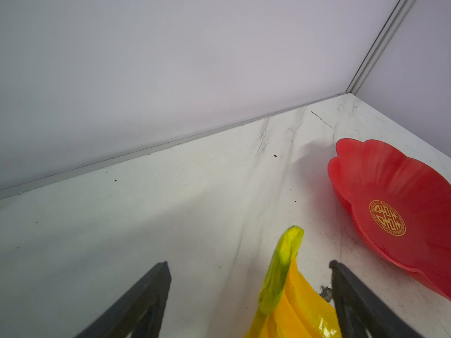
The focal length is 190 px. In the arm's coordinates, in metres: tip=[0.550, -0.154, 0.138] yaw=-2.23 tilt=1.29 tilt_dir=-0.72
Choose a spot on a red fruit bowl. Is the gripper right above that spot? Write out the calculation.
Red fruit bowl: pixel (424, 229)
Where the gripper would land: (224, 325)
Error right in the picture ≈ 0.313 m
Error up in the picture ≈ 0.122 m
Picture right, in the arm's axes = (cos(yaw), sin(yaw)) = (cos(-2.23), sin(-2.23)) = (-0.612, -0.790)
Picture up, in the arm's axes = (-sin(yaw), cos(yaw)) = (0.790, -0.612)
Move = error right × picture right + error up × picture up = 0.313 × (-0.612, -0.790) + 0.122 × (0.790, -0.612) = (-0.095, -0.322) m
New position = tip + move = (0.550, -0.154) + (-0.095, -0.322) = (0.455, -0.476) m
Length of the move = √((-0.095)² + (-0.322)²) = 0.336 m
Lined up (within 0.02 m)? 0.336 ≥ 0.02, so no
